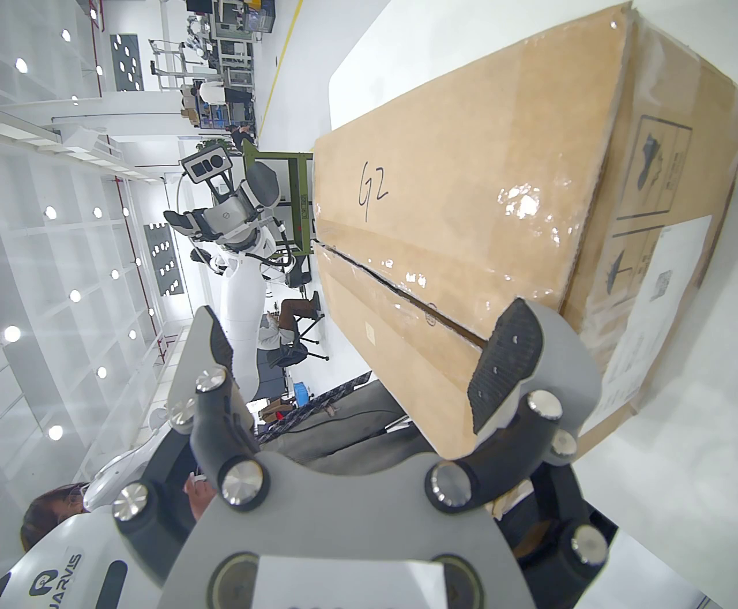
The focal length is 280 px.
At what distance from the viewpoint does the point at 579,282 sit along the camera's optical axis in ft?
0.303

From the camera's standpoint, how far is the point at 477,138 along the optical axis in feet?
0.387

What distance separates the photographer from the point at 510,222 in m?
0.111

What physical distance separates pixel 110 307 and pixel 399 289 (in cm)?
675.9

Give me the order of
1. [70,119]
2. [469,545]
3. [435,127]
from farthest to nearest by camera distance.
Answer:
[70,119] → [435,127] → [469,545]

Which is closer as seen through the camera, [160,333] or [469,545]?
[469,545]

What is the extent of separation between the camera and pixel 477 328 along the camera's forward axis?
0.446 ft

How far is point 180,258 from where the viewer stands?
5862 mm

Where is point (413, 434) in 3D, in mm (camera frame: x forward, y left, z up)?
(894, -181, -454)

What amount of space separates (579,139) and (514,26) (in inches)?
10.83

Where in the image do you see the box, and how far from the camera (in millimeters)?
(460,191), 132 millimeters

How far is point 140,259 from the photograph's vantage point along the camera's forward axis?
5852mm

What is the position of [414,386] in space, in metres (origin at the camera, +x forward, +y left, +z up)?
(0.214, -0.044, -0.070)

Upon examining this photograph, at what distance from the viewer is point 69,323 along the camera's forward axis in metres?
4.091

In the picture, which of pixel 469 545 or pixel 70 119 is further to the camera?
pixel 70 119

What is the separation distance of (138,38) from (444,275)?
7.485 meters

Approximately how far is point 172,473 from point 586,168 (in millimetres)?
147

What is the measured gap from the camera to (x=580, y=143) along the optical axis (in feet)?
0.263
